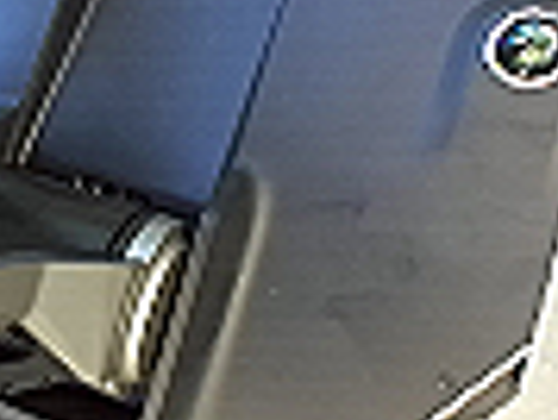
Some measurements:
**which is deeper point x=460, y=128 or point x=90, y=103
A) point x=460, y=128 B) point x=90, y=103**
B) point x=90, y=103

**How far would I have to move to get from point x=84, y=347 to point x=510, y=322 in a straight line?
A) 10.6 inches B) 5.2 inches**
A) 10.6 inches

**Point x=510, y=322 — depth?
A) 40.9 inches B) 25.1 inches C) 15.3 inches**
C) 15.3 inches

**Looking at this photo, what's the depth of point x=329, y=122?
A) 16.7 inches B) 11.5 inches**
A) 16.7 inches

**Which object lies further away from the lens, point x=385, y=366 or point x=84, y=347?
A) point x=84, y=347 B) point x=385, y=366**
B) point x=385, y=366

**From point x=90, y=103, how far is point x=442, y=103?
A) 11.3 inches B) 22.0 inches C) 5.8 inches**
A) 11.3 inches

